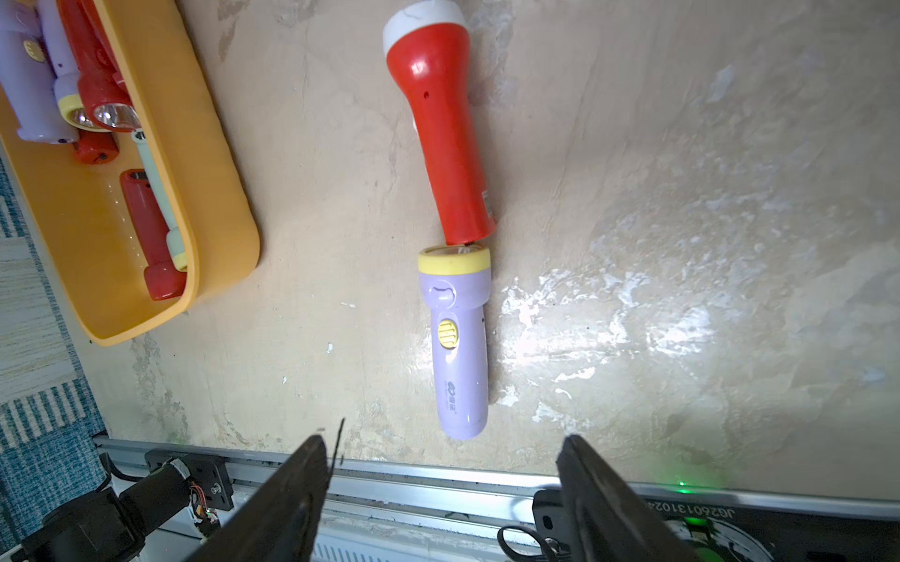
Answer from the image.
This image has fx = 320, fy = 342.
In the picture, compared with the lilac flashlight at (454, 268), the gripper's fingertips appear lower.
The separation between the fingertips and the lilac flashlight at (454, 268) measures 10.4 centimeters.
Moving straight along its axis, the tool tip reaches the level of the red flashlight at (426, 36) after 13.1 centimeters.
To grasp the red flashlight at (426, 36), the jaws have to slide left.
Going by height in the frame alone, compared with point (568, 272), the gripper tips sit lower.
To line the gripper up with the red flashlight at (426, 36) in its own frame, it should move 1.1 centimeters left and 11.9 centimeters up.
